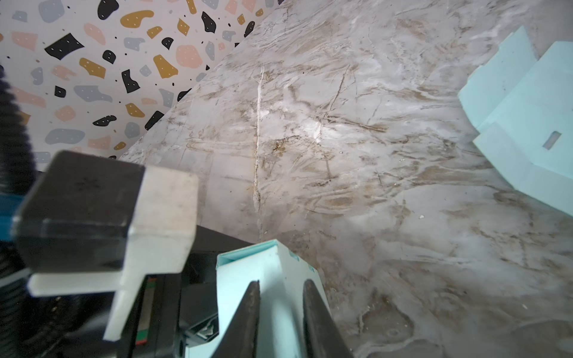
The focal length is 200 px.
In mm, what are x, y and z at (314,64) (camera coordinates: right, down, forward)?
(56, -183, 348)

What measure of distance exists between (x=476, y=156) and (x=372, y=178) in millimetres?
92

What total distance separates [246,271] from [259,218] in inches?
5.25

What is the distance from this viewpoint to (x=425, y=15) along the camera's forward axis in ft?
1.000

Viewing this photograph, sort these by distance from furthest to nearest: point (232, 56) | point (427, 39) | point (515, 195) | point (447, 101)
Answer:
point (232, 56) → point (427, 39) → point (447, 101) → point (515, 195)

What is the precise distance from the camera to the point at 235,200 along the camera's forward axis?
268mm

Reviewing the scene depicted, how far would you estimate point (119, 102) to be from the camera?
465 millimetres

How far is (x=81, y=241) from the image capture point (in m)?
0.058

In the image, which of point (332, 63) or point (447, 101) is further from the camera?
point (332, 63)

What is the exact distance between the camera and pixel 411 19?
1.018 feet

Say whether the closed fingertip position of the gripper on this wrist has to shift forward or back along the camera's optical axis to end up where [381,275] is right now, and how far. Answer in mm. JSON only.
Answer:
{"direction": "forward", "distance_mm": 77}

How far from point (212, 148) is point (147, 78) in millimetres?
298

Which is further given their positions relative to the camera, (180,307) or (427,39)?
(427,39)

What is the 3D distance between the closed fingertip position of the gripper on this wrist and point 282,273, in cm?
0.9

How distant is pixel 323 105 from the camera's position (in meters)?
0.292

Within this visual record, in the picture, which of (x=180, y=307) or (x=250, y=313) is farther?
(x=180, y=307)

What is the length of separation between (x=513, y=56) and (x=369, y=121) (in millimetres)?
130

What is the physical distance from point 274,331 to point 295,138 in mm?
226

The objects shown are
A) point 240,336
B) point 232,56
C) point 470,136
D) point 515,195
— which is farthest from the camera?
point 232,56

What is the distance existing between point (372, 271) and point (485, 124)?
16.5cm

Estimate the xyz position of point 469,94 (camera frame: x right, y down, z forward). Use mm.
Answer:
(169, -70, 180)

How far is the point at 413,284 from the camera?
0.526 ft

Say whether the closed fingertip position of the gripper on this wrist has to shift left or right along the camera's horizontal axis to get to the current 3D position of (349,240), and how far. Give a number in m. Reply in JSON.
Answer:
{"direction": "right", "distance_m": 0.066}

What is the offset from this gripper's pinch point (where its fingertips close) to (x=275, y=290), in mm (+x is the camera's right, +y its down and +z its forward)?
(-2, 1, 4)

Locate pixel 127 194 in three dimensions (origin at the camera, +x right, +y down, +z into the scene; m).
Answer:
(-0.053, 0.006, 0.068)

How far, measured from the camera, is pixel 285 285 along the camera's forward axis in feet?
0.320

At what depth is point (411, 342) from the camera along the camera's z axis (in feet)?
0.476
